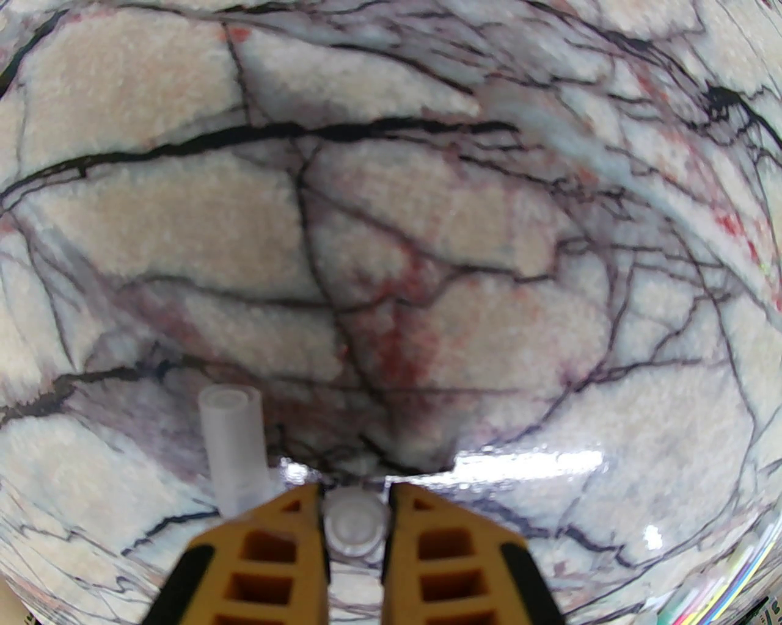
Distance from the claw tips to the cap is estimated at 2 centimetres.
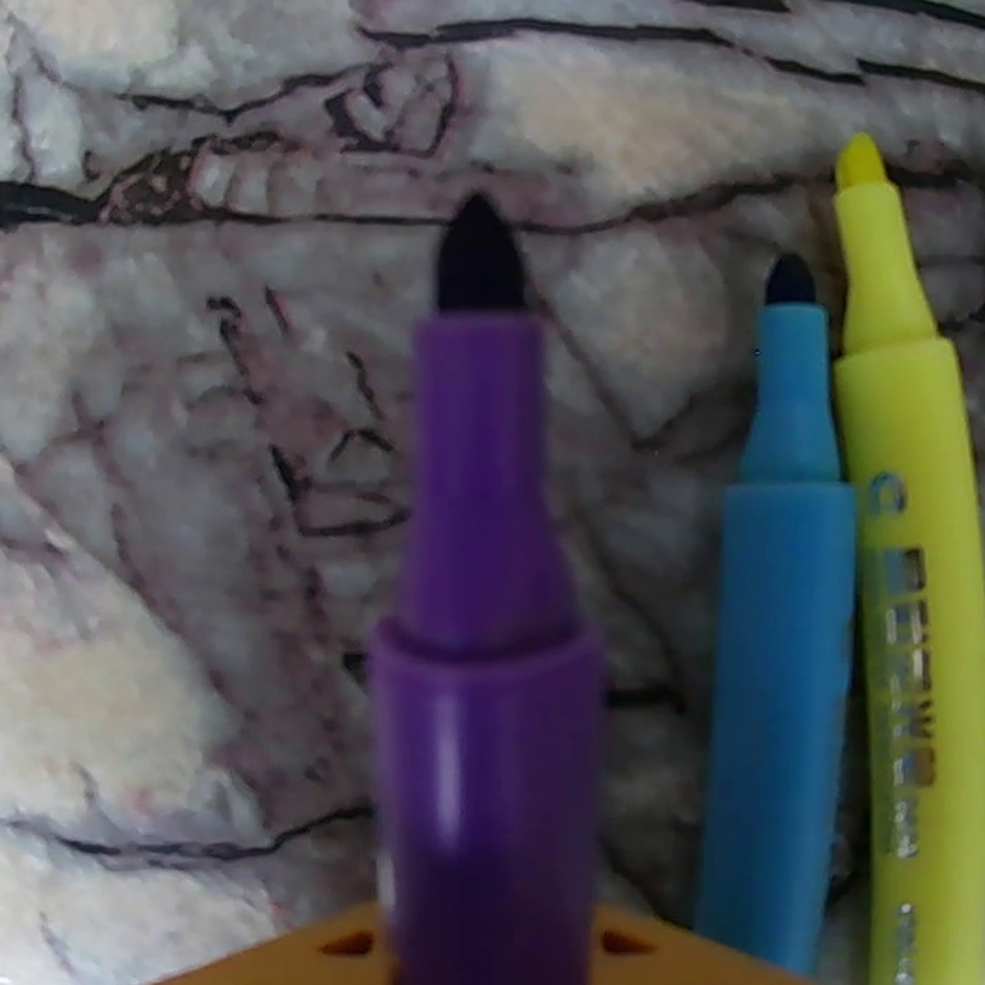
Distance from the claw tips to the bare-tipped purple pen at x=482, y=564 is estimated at 6 centimetres.
